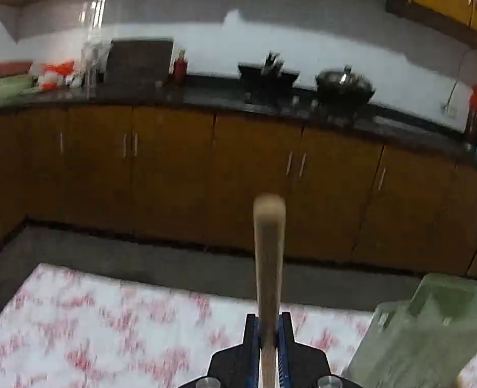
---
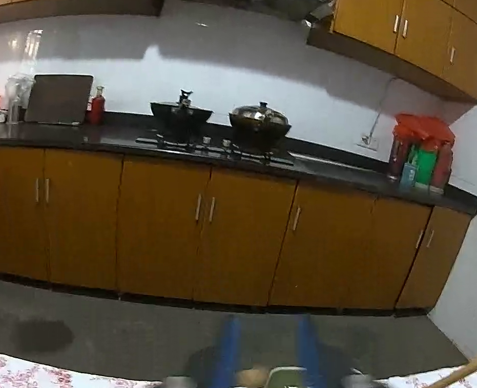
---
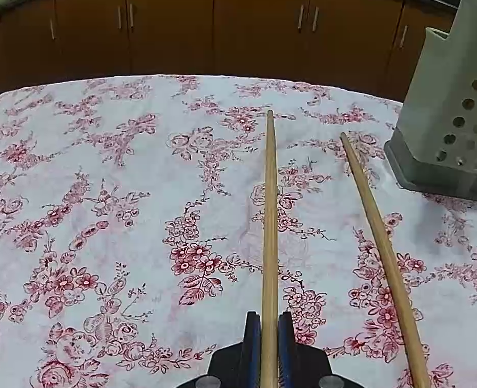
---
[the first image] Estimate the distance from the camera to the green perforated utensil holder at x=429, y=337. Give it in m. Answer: 0.22 m.
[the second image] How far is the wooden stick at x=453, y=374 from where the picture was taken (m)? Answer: 0.15 m.
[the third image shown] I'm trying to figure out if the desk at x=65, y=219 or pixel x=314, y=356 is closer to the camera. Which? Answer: Pixel x=314, y=356.
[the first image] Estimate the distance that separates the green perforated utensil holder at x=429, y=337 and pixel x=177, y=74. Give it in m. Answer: 1.86 m.
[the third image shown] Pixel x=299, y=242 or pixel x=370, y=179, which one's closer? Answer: Pixel x=299, y=242.
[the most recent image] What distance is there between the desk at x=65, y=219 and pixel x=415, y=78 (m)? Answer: 0.24 m.
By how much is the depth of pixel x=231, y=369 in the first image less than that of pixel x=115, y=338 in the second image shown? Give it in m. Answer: 1.13 m.
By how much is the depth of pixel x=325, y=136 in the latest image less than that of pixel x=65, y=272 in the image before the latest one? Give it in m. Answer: 1.13 m.
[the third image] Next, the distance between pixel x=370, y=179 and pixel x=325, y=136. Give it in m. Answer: 0.05 m.
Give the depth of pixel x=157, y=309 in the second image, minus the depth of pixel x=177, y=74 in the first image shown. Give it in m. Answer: -0.31 m.
